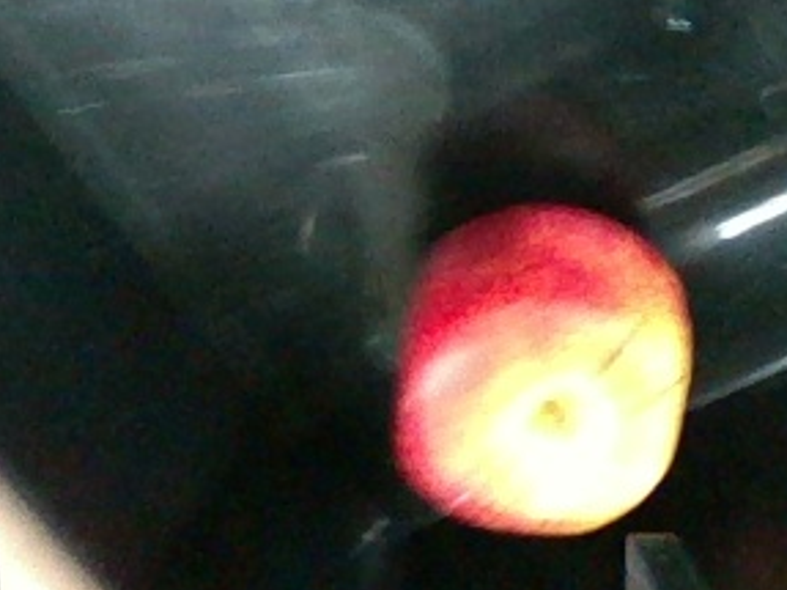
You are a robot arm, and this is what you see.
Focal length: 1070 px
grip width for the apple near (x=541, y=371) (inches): 2.6
